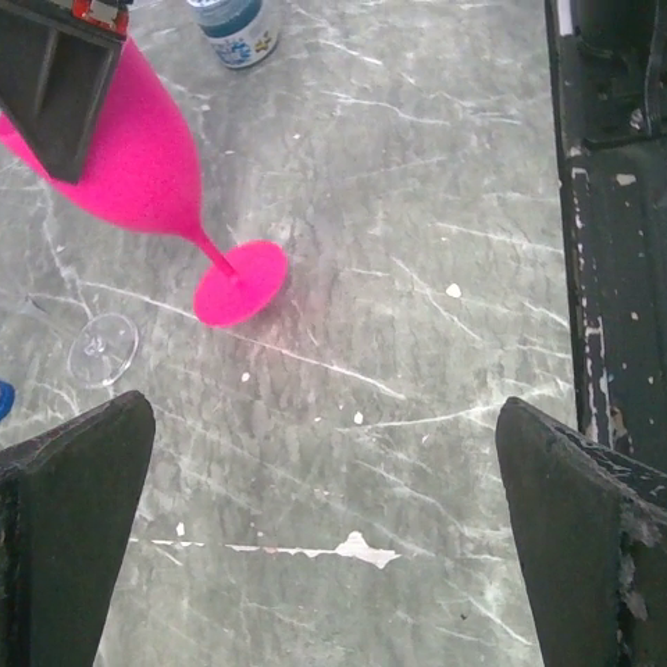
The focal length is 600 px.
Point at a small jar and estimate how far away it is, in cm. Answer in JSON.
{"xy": [232, 27], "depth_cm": 54.8}
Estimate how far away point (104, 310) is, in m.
0.510
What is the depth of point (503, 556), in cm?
32.6
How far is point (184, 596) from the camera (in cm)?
37.8
